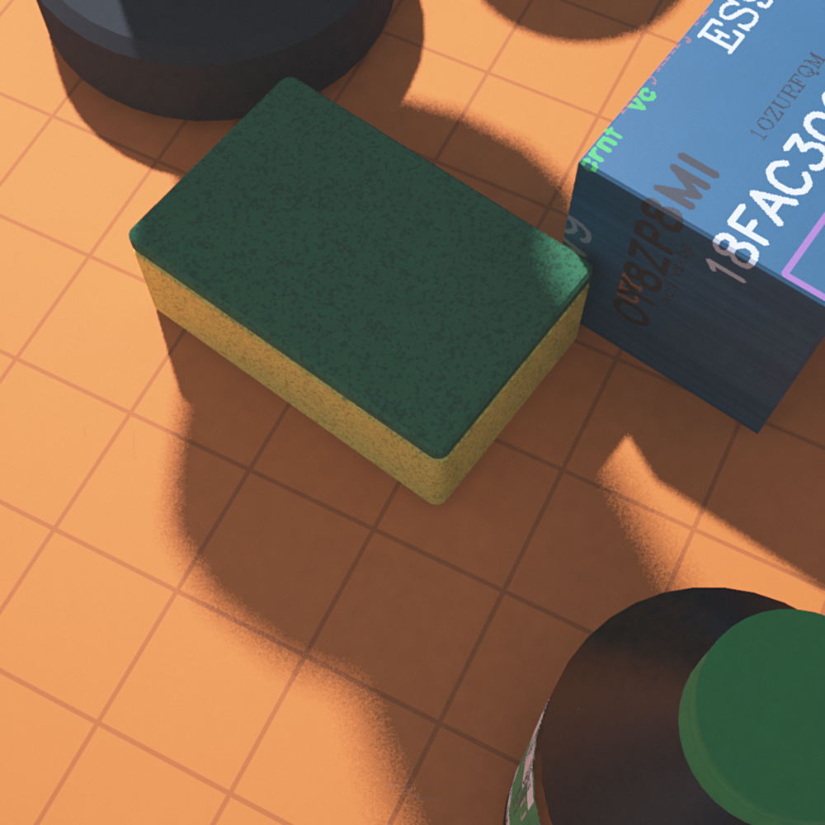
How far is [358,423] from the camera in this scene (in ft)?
1.12

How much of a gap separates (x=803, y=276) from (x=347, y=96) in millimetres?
179

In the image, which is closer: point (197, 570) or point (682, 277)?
point (682, 277)

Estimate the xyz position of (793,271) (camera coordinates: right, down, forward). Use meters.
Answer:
(0.092, -0.034, 0.304)

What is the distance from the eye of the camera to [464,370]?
33.0 centimetres

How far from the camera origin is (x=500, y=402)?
34.1cm

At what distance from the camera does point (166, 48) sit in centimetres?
38.4

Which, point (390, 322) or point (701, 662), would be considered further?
point (390, 322)

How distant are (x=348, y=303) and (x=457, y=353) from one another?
33mm

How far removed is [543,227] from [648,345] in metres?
0.06

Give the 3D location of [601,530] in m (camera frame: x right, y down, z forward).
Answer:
(0.053, 0.033, 0.354)

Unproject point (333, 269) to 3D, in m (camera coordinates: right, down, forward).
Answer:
(-0.022, -0.039, 0.343)

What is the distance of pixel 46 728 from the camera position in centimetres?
33.1

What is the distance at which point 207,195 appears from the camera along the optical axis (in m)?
0.35

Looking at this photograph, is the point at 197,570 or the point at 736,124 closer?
the point at 736,124

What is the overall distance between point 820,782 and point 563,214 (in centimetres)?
25.1

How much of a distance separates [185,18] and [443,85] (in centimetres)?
8.8

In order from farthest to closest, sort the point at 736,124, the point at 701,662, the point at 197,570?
the point at 197,570 > the point at 736,124 > the point at 701,662

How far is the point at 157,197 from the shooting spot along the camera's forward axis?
40.2 centimetres

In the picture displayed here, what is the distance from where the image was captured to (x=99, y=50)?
39.1cm

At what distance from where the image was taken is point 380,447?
346 millimetres

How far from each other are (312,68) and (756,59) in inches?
5.64

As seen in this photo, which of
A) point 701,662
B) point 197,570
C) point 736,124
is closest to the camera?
point 701,662
